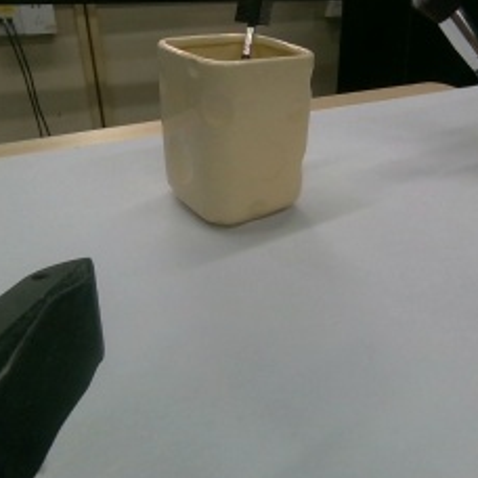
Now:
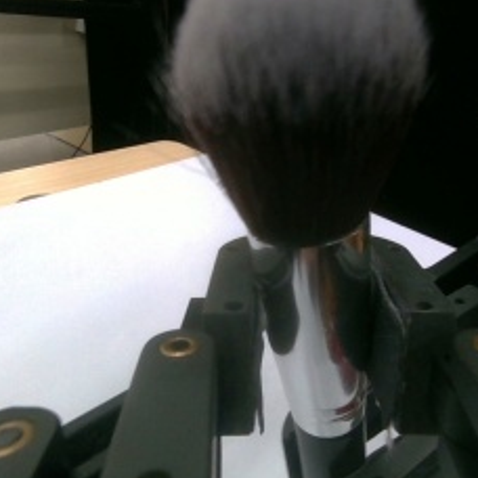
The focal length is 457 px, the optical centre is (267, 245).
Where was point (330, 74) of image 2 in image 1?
out of view
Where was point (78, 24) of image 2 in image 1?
[329, 7]
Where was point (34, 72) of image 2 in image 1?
hidden
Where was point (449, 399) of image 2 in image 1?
on the gripper
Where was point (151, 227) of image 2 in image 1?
[445, 124]
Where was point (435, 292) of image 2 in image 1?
on the gripper
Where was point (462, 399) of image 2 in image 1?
on the gripper
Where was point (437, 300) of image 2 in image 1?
on the gripper
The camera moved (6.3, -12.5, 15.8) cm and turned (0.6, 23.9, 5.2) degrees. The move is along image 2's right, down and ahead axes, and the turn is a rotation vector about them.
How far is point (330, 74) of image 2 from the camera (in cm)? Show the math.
Same point in image 1: out of view, so can't triangulate
Depth by eye ≈ 6.5 cm
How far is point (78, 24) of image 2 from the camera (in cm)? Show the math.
Same point in image 1: (329, 7)
Lens distortion: small
With the camera's turn undone = (329, 7) rotated by (-0.6, -23.9, -5.2) degrees = (112, 7)
Parallax in x = 112 - 78 = 34 px
Pixels from centre = 112 - 267 = -155 px
Depth = (focal length · move right - pixels from centre · move ahead) / parallax = (457 · 6.3 - (-155) · 15.8) / 34 = (2879.1 - (-2449)) / 34 = 5328.1 / 34 = 156.7 cm
